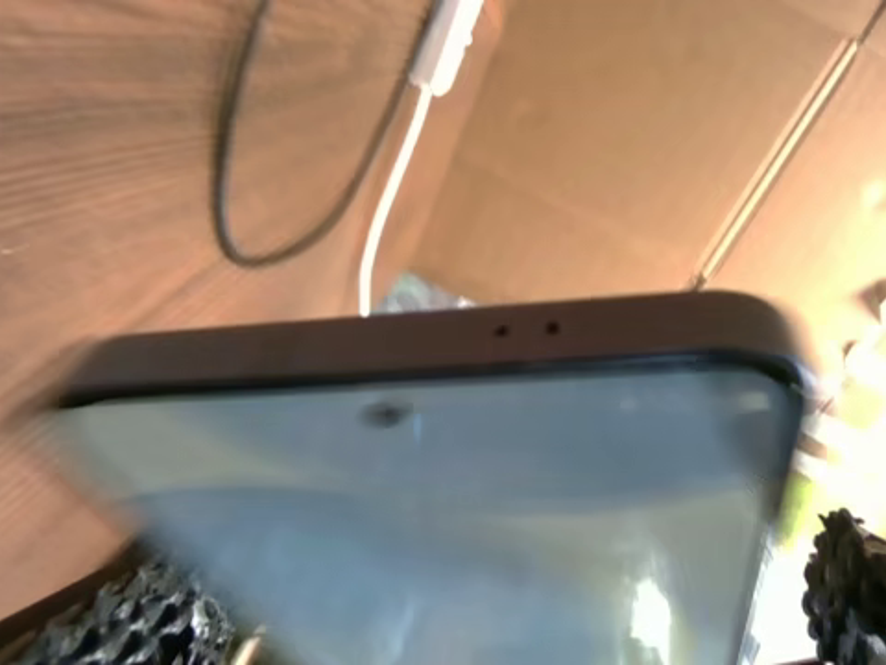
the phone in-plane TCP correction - Left 6 mm, up 31 mm.
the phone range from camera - 61 mm.
